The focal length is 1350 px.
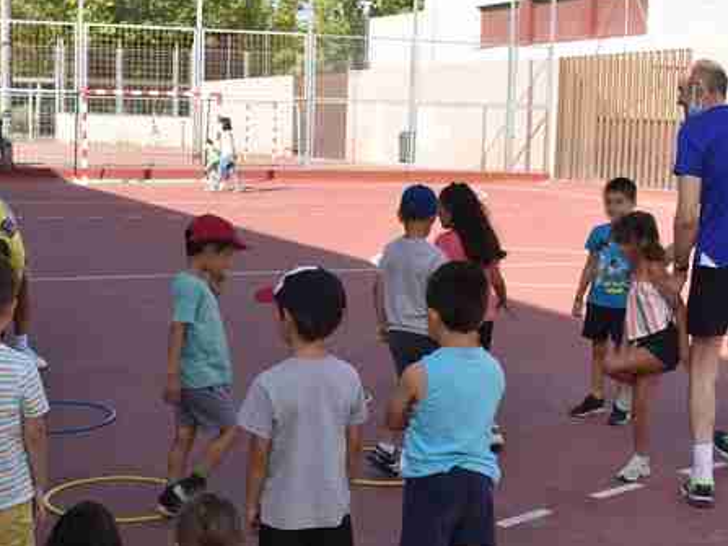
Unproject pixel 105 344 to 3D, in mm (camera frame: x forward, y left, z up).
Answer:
(10582, 2049, -566)

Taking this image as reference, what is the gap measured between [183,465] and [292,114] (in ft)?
121

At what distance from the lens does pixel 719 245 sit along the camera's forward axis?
669 cm

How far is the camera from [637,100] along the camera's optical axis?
35.7 m

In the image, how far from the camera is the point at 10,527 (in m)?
4.10

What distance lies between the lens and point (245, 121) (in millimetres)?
47622

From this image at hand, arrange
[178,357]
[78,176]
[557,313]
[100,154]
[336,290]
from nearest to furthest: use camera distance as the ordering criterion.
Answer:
1. [336,290]
2. [178,357]
3. [557,313]
4. [78,176]
5. [100,154]

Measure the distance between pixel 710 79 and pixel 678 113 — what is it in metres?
27.6

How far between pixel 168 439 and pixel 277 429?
351cm

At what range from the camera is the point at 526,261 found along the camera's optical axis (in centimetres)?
1726

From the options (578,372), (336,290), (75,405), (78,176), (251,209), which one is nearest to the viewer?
(336,290)

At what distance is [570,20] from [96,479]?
136 feet

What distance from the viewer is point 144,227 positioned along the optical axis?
69.5 ft

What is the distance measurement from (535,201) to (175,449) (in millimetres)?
24089

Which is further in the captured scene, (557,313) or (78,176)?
(78,176)

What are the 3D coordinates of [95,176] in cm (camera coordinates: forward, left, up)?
(3361, 673, 241)

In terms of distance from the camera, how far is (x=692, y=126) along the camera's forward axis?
6.68 meters

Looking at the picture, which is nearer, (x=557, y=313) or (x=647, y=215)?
(x=647, y=215)

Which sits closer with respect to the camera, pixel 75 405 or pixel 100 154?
pixel 75 405

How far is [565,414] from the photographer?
8541 mm

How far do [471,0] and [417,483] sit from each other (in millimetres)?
48054

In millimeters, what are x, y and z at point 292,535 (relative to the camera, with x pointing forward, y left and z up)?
(4220, 225, -824)

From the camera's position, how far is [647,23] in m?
41.7
